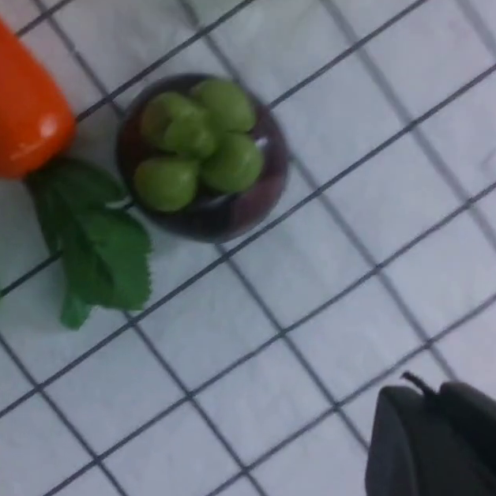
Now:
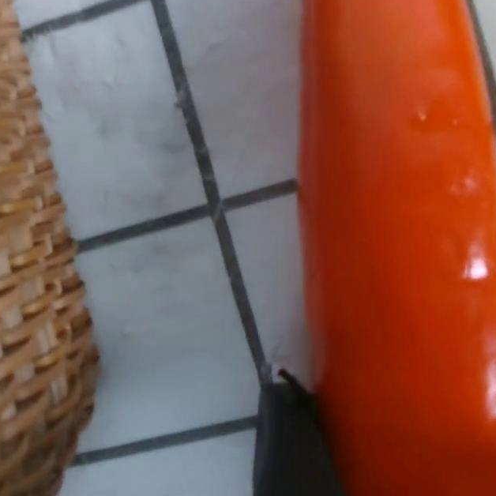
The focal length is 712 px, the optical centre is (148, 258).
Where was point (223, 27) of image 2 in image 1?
out of view
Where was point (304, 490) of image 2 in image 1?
on the gripper
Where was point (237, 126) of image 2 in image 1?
out of view
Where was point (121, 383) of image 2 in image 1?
out of view
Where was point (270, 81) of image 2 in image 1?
out of view
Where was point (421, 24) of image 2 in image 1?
out of view
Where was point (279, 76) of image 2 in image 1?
out of view
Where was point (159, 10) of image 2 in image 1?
out of view
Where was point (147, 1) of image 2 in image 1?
out of view
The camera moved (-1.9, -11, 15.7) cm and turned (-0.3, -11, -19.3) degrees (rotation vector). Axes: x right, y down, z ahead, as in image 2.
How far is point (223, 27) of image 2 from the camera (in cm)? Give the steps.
In image 1: out of view, so can't triangulate
Depth by eye ≈ 12.4 cm
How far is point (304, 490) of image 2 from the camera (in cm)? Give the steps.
In image 1: it moves with the camera, so can't triangulate
Depth by eye ≈ 8.7 cm
